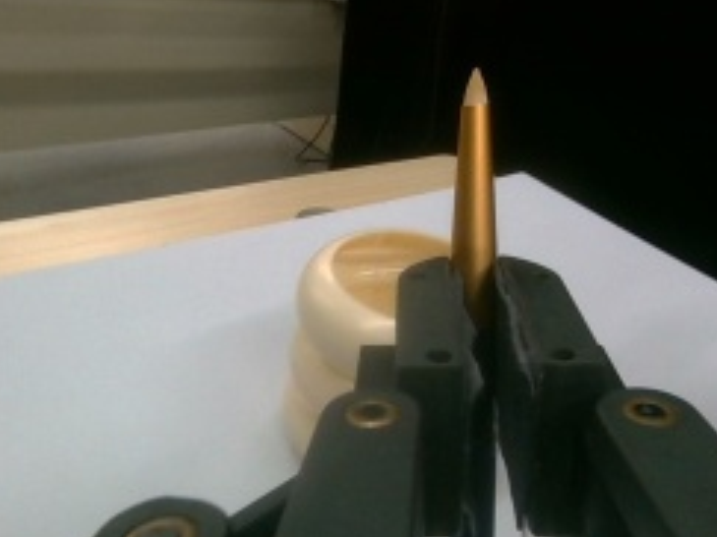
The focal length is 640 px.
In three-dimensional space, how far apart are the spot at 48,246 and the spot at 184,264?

10.5 cm.

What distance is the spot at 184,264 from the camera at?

44.1 cm.

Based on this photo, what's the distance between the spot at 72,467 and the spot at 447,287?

26.3 cm.

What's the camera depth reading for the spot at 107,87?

151.9 cm.

